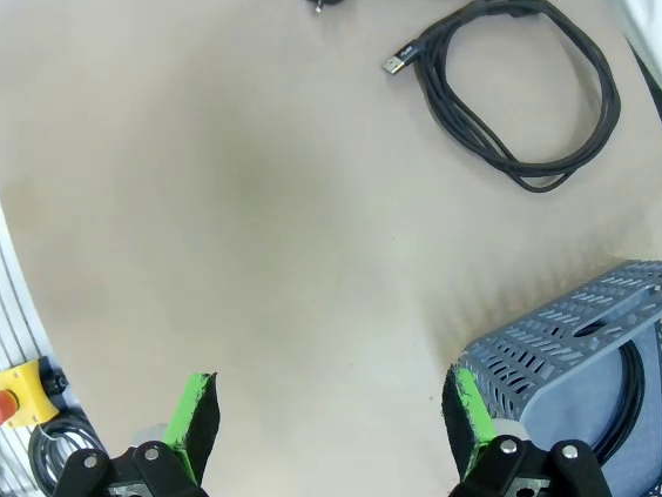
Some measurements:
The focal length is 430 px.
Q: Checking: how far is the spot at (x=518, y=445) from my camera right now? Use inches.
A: The camera is 4in from the spot at (x=518, y=445).
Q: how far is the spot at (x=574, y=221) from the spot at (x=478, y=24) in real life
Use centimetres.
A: Close to 18cm.
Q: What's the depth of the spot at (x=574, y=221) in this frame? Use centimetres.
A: I'd estimate 31cm.
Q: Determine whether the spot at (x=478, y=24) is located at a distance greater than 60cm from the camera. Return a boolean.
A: False
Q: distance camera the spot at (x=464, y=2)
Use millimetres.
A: It's roughly 301mm from the lens.
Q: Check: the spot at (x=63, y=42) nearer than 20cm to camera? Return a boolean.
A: False
